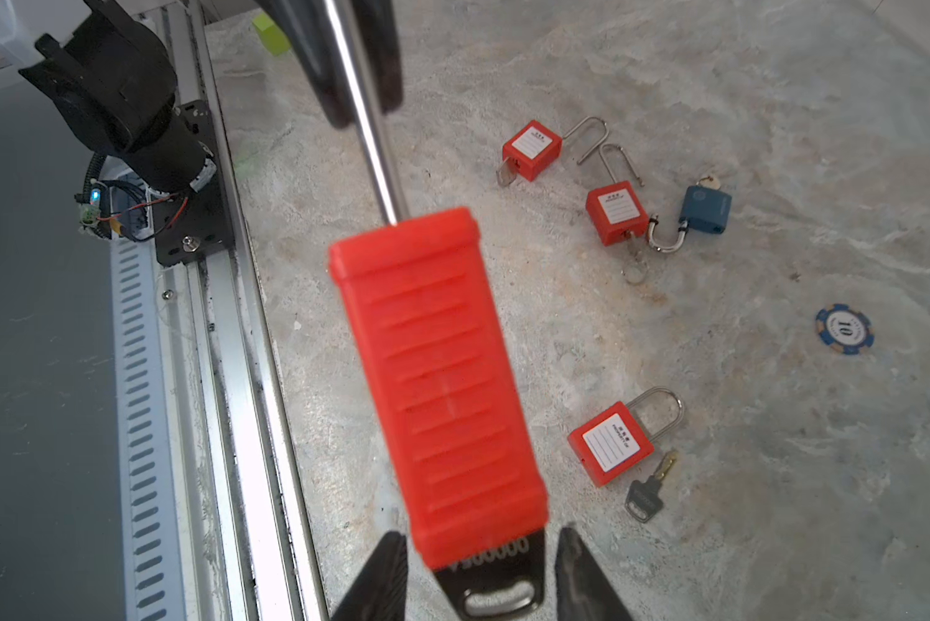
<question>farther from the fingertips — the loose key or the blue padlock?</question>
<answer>blue padlock</answer>
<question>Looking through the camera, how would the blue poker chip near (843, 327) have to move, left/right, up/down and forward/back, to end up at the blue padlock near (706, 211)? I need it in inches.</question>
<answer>3.5 left / 3.7 up / 1.4 forward</answer>
